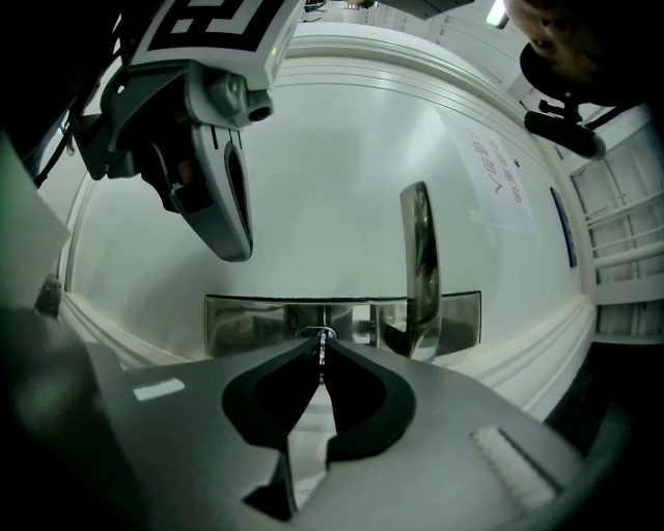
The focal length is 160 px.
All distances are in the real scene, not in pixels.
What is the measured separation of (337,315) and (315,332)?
2.6 centimetres

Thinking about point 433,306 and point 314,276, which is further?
point 314,276

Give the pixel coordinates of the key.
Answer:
[322,354]

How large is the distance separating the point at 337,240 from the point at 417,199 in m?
0.09

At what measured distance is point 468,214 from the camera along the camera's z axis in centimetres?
17.7

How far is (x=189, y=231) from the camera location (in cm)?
16.4

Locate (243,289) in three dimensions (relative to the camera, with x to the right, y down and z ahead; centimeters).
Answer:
(-9.4, 3.0, 15.5)

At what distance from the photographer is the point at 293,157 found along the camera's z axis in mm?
184

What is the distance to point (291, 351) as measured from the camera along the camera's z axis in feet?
0.27

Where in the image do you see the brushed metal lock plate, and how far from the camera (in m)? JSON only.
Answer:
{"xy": [248, 322], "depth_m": 0.144}

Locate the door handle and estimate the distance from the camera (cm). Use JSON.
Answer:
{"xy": [417, 248], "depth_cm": 10.2}

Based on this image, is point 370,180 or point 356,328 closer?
point 356,328

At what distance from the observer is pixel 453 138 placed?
205 mm

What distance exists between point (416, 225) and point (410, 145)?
190mm

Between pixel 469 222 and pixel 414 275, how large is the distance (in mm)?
169

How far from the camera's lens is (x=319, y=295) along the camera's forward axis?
156 millimetres

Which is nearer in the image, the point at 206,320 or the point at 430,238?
the point at 430,238

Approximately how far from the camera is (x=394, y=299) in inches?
6.13

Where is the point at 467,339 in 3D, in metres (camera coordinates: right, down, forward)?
(0.169, 0.096, 0.143)

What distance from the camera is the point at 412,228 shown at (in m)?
0.11
